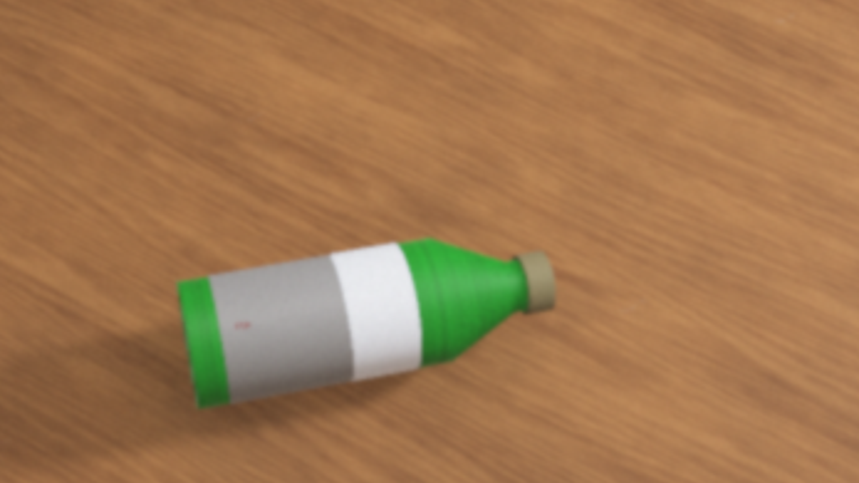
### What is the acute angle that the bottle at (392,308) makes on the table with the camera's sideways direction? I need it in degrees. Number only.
15

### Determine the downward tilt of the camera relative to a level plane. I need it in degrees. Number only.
57

